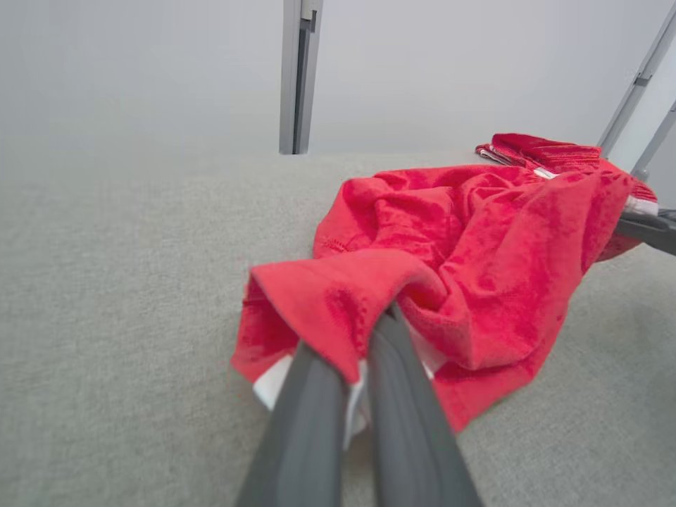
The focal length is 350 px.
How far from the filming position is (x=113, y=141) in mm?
616

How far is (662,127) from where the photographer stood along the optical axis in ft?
3.370

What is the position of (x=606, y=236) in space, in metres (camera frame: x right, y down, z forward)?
(0.154, -0.010, 0.185)

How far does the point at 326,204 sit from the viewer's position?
31.4 cm

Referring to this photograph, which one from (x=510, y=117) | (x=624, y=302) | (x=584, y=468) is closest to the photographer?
(x=584, y=468)

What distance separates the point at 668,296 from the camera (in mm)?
283

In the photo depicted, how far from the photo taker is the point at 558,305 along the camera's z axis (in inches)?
7.21

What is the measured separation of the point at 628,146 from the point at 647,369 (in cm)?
130.3

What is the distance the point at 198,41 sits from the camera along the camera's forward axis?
0.562m

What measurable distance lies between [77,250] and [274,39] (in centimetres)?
52.2

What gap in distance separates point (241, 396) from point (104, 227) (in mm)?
173

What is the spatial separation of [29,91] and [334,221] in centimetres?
58.8

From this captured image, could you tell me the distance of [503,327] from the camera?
0.609 feet

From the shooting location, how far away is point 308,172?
0.370 m

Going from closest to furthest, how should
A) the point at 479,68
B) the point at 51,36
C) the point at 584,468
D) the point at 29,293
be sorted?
the point at 584,468 < the point at 29,293 < the point at 51,36 < the point at 479,68

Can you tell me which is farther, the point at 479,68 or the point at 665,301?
the point at 479,68

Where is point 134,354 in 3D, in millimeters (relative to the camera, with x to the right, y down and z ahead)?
(-104, 52, 185)

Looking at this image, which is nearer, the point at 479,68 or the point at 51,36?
the point at 51,36

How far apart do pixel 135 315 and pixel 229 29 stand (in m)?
0.548

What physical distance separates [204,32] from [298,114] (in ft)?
0.705

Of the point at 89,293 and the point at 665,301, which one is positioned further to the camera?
the point at 665,301

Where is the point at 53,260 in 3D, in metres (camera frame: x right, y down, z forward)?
(-0.181, 0.004, 0.229)

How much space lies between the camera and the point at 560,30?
775 millimetres
